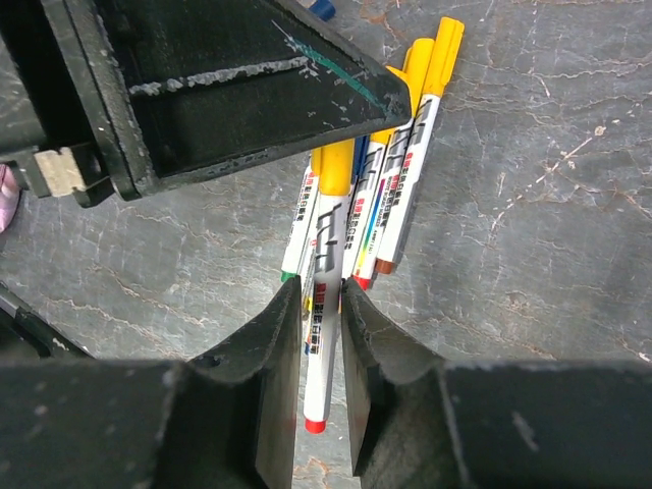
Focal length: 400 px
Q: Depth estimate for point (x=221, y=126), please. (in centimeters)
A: Point (x=221, y=126) has a depth from the camera of 10.1 cm.
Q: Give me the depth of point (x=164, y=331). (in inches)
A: The z-distance from the camera to point (x=164, y=331) is 11.1 in.
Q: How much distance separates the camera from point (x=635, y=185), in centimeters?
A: The depth of point (x=635, y=185) is 18.9 cm.
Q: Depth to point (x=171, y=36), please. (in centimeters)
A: Point (x=171, y=36) is at a depth of 9.5 cm.
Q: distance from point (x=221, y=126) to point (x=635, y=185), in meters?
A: Going straight from point (x=221, y=126) to point (x=635, y=185) covers 0.196 m.
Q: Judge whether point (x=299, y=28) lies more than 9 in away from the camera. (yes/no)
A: No
